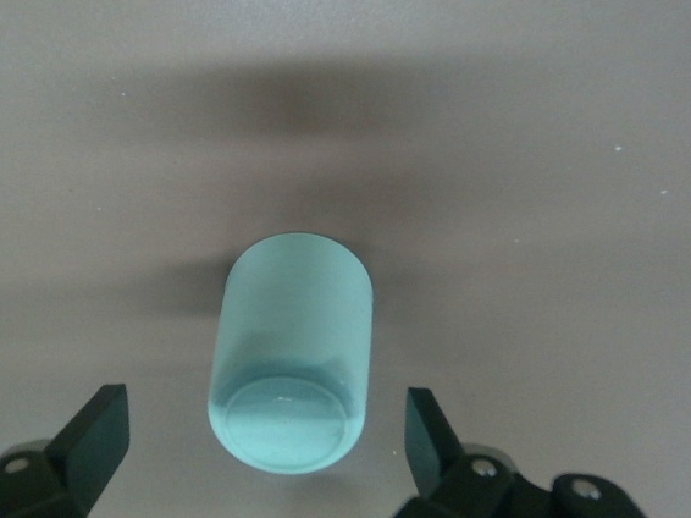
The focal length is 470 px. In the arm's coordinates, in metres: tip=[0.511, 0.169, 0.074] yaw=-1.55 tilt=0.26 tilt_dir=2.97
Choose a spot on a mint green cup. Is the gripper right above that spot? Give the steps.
Mint green cup: at (289, 361)
Going straight down, the gripper lands at: (272, 398)
Offset right in the picture ~ 0.006 m
Offset up in the picture ~ 0.016 m
Picture right, in the arm's axes = (cos(yaw), sin(yaw)) = (cos(-1.55), sin(-1.55)) = (0.021, -1.000)
Picture up, in the arm's axes = (-sin(yaw), cos(yaw)) = (1.000, 0.021)
Move = offset right * picture right + offset up * picture up = 0.006 * (0.021, -1.000) + 0.016 * (1.000, 0.021) = (0.016, -0.006) m
Target = tip + move = (0.511, 0.169) + (0.016, -0.006) = (0.527, 0.163) m
Length of the move = sqrt(0.016**2 + (-0.006)**2) = 0.017 m
Lined up (within 0.02 m)? 0.017 < 0.02, so yes
